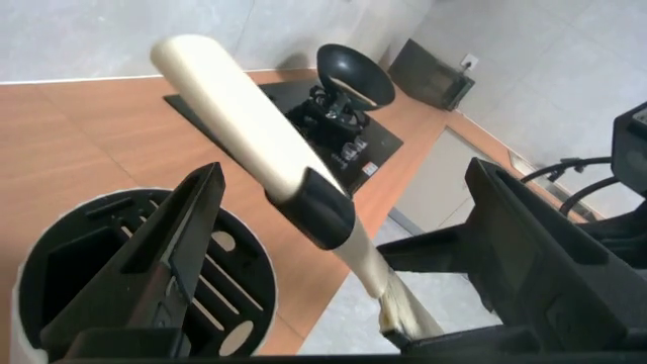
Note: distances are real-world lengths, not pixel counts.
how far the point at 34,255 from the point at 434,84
1.65 m

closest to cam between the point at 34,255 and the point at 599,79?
The point at 34,255.

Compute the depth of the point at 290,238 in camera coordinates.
The depth is 0.59 m.

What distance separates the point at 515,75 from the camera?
1.76 m from the camera.

